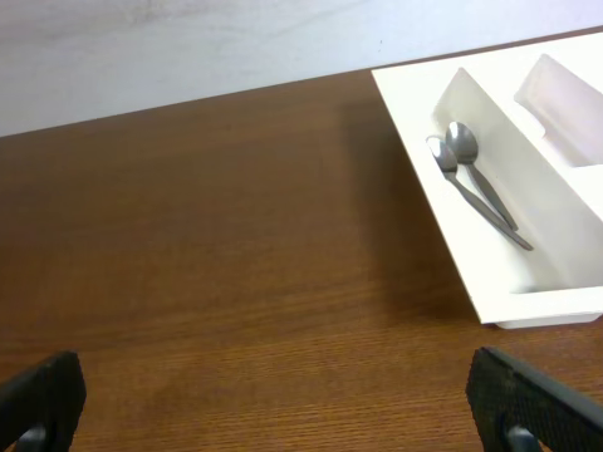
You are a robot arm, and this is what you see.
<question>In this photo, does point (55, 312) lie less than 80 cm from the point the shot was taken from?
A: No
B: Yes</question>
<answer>B</answer>
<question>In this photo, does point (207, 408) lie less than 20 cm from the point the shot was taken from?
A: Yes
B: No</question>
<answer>B</answer>
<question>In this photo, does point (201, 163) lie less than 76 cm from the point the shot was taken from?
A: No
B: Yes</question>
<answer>B</answer>
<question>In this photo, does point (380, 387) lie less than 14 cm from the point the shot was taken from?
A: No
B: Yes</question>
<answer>A</answer>
